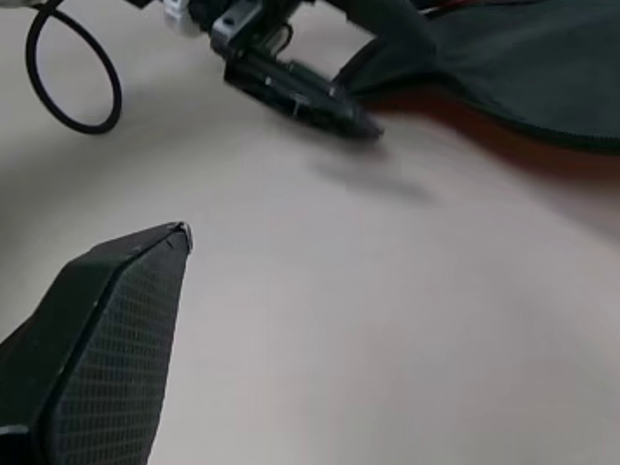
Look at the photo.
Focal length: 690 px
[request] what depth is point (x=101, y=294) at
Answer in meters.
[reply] 0.075 m
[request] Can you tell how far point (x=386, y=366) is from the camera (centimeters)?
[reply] 26.5 cm
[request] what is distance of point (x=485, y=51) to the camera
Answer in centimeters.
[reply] 36.7 cm
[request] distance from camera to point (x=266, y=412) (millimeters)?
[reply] 255 mm
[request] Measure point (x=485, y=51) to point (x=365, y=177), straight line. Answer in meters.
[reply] 0.100 m
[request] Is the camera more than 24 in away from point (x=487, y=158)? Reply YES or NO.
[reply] NO
